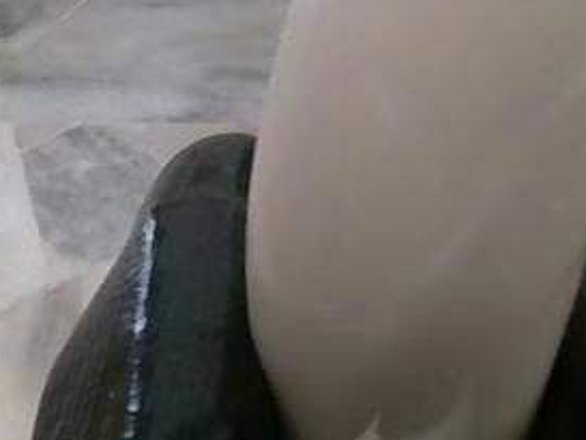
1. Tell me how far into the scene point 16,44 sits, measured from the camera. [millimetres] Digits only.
1157
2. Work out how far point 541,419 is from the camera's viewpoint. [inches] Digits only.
2.5
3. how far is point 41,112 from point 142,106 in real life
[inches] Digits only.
5.0
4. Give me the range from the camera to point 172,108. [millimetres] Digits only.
1091
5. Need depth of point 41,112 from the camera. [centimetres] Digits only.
107.4
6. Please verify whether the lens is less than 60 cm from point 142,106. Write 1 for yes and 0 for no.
0
